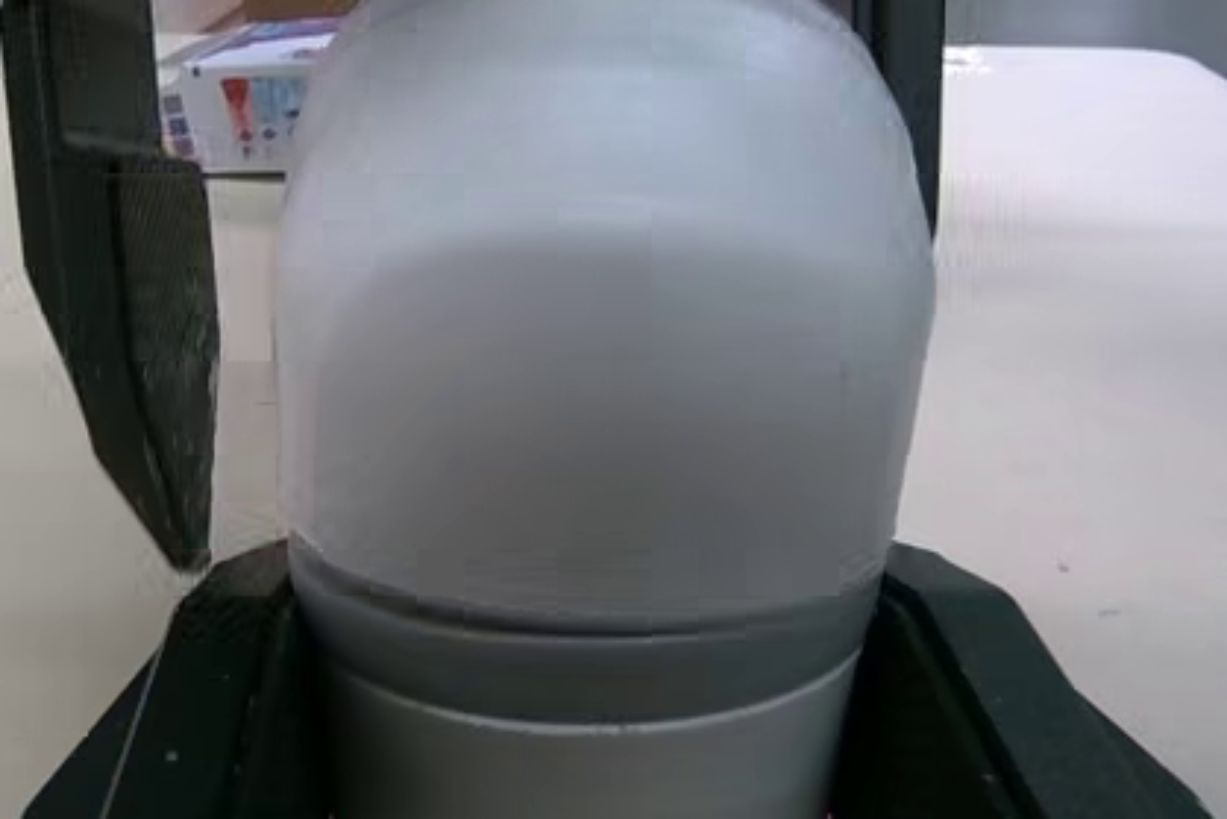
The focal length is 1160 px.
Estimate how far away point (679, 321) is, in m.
0.063
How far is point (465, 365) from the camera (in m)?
0.064
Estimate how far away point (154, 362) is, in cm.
12.5
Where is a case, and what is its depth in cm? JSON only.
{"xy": [597, 386], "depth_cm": 6.3}
